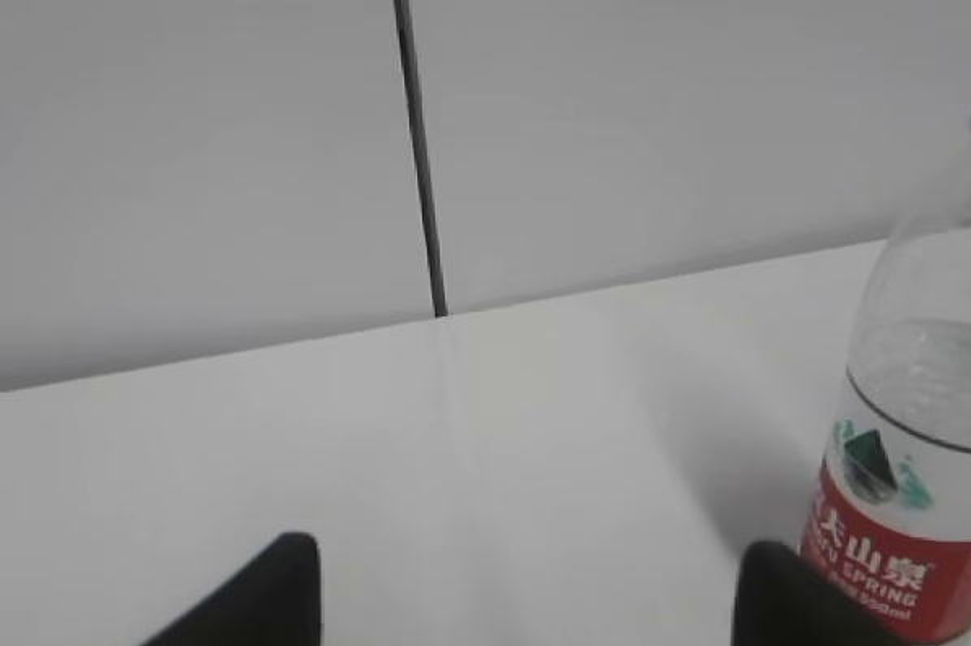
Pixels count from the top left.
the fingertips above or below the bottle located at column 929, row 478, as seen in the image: below
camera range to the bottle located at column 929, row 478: 9 in
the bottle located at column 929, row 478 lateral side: right
